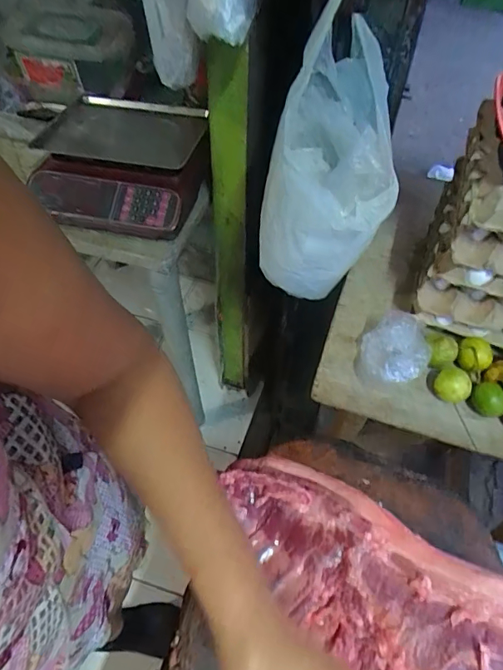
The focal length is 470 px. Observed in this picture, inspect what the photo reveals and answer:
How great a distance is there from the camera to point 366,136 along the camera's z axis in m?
0.60

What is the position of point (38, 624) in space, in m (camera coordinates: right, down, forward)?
(-0.168, 0.230, 0.381)

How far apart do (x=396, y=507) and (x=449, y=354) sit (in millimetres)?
206

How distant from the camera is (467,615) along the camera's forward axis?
432mm

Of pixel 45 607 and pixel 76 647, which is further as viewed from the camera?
pixel 76 647

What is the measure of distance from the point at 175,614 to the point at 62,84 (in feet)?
4.19

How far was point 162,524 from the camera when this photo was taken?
352 mm

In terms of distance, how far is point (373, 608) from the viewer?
0.45 metres

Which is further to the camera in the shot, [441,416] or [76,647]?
[441,416]

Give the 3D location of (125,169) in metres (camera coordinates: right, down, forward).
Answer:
(-0.240, -0.316, 0.912)

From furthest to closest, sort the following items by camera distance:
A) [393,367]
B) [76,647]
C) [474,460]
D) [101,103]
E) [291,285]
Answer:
[474,460], [101,103], [291,285], [393,367], [76,647]

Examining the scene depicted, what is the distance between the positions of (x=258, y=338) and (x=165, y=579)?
2.130ft

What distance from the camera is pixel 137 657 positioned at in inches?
43.01

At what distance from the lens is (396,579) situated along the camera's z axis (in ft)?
1.53

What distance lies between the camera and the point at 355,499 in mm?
523

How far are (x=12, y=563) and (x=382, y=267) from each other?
0.65 m

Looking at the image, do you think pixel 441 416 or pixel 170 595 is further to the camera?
pixel 170 595

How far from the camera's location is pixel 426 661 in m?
0.42

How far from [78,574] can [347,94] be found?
2.108ft

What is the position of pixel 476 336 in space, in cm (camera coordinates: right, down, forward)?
(30.9, 0.2, 63.8)

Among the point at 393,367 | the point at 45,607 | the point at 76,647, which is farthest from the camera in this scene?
the point at 393,367

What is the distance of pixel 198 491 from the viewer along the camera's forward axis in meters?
0.35

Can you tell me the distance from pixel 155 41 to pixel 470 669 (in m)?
0.79
